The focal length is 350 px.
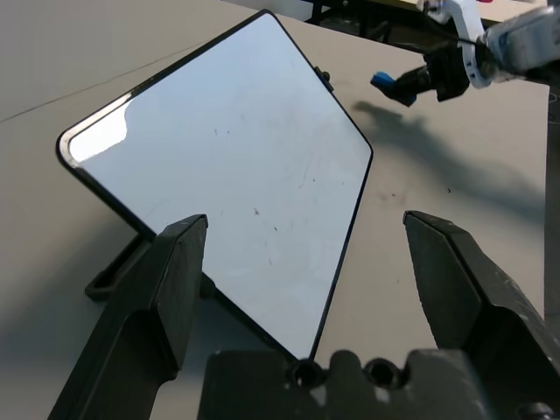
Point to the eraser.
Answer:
(385, 82)

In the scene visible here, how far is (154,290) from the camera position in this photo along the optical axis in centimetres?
6.8

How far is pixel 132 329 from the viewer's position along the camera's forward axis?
0.06 meters
